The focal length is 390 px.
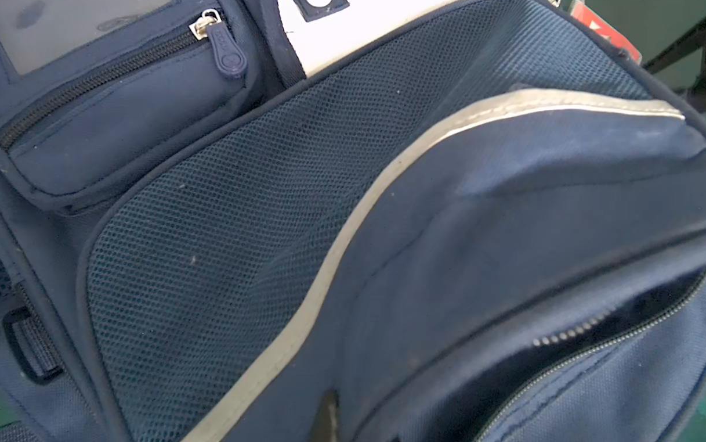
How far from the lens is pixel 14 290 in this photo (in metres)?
0.19

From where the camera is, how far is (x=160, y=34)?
0.18m

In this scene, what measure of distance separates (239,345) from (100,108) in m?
0.12

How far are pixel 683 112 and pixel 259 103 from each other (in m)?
0.17

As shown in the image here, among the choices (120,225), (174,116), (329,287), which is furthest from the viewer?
(174,116)

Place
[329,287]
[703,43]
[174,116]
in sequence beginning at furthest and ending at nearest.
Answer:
[703,43]
[174,116]
[329,287]

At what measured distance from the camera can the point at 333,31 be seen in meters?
0.19

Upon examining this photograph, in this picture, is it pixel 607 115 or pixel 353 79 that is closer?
pixel 607 115

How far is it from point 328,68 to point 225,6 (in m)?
0.06

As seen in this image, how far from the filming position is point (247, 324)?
0.15m

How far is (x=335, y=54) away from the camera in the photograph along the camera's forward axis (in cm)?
18.6

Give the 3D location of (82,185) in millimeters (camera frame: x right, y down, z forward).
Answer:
(-123, -15, 174)

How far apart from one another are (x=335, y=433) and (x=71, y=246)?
0.16m

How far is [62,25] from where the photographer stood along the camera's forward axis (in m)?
0.18

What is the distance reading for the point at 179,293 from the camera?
156 millimetres

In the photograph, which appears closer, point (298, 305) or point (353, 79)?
point (298, 305)

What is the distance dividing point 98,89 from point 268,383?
148mm

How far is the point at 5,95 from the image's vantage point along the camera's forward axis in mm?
173

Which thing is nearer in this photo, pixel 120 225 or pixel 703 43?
pixel 120 225

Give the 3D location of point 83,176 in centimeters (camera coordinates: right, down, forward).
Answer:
(-12.2, -1.9, 17.4)

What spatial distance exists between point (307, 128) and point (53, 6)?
143 millimetres

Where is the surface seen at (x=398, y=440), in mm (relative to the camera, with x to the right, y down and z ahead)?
(9, 40, 78)

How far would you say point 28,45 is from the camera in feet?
0.59
